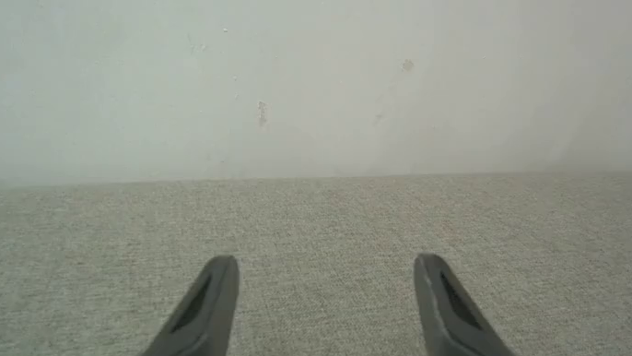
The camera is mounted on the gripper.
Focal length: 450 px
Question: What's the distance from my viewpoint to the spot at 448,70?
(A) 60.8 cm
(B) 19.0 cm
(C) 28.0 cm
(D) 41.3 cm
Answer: D

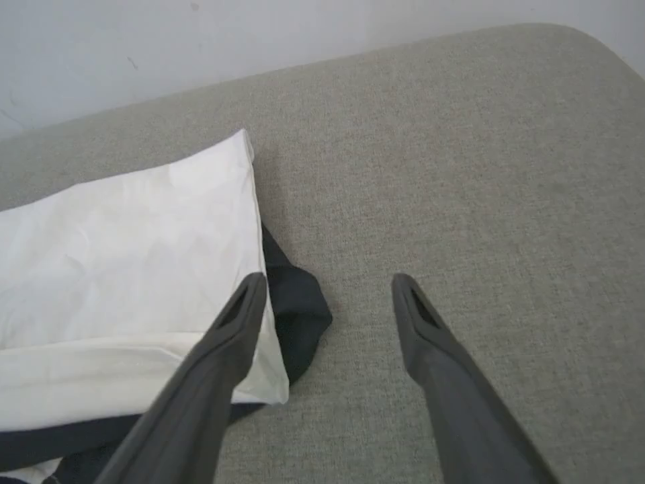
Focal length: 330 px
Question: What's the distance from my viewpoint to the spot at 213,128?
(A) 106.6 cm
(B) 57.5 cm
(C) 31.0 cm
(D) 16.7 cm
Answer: C

